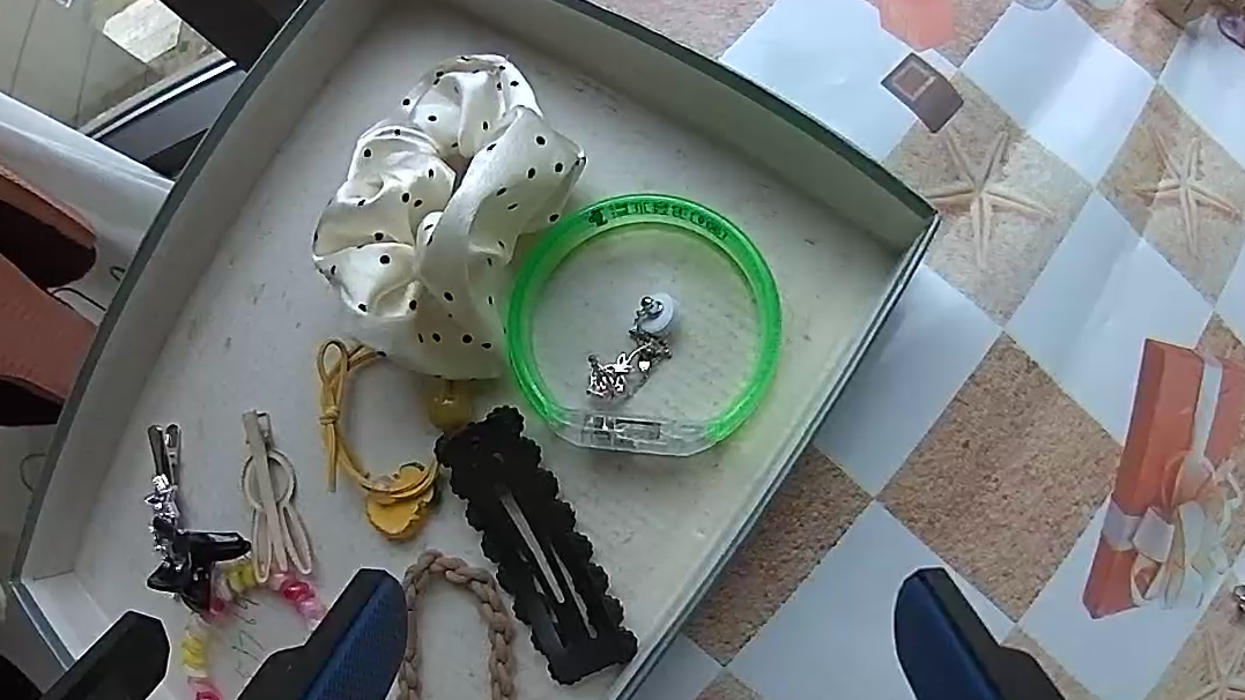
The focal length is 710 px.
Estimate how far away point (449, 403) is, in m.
0.20
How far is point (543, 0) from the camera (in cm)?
19.4
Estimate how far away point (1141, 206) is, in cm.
20.1
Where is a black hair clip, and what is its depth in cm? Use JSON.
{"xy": [535, 544], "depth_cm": 19.9}
